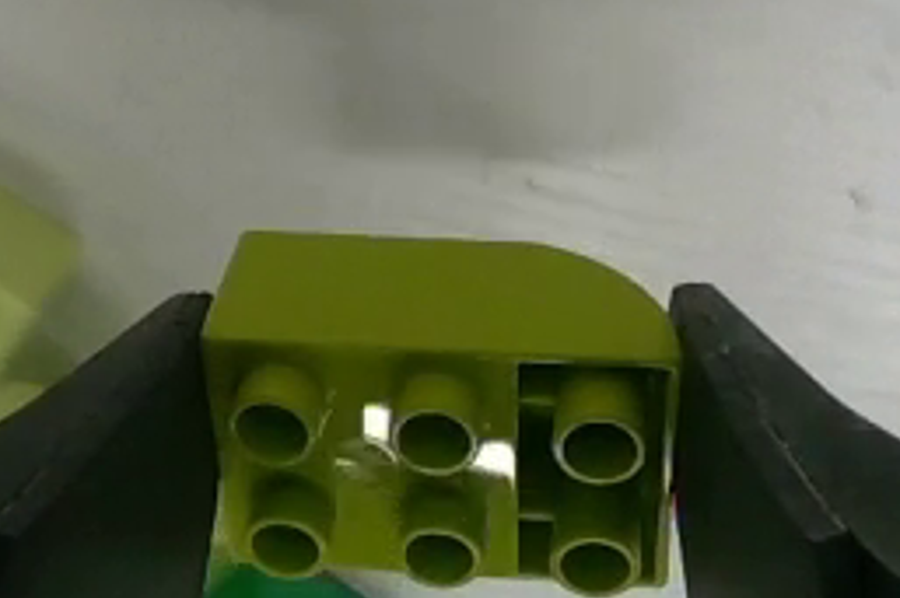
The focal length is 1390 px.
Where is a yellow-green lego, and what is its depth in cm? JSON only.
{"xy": [446, 410], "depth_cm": 12.9}
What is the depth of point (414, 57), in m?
0.188
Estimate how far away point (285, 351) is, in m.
0.132
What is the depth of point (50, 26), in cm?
19.0
